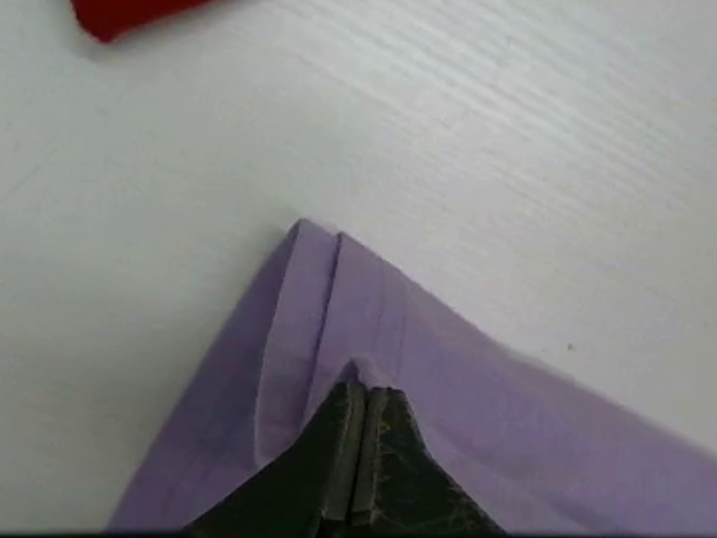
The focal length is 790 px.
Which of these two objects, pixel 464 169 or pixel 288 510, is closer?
pixel 288 510

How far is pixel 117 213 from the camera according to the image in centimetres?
24.0

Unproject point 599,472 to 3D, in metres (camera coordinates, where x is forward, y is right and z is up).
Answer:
(0.263, 0.083, -0.070)

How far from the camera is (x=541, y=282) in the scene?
10.10 inches

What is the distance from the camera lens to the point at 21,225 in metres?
0.238

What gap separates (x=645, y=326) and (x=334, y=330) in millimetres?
106

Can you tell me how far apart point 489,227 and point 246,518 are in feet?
0.598

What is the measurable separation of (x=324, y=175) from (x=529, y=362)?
91 millimetres

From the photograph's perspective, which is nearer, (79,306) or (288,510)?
(288,510)

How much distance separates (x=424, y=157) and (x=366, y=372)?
69mm

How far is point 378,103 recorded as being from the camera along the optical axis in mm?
245

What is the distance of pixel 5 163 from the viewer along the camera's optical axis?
236 millimetres

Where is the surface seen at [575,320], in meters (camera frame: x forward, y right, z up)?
(0.259, 0.072, -0.017)

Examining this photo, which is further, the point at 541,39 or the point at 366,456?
the point at 541,39

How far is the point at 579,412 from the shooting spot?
261 millimetres

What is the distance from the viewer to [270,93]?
0.241 metres

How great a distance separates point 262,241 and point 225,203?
0.016 metres

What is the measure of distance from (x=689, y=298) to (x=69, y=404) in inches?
8.08

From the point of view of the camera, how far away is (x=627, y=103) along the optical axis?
0.254 meters

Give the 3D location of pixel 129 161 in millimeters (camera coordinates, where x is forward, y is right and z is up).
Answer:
(239, -67, 32)

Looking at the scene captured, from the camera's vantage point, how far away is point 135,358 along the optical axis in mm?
245
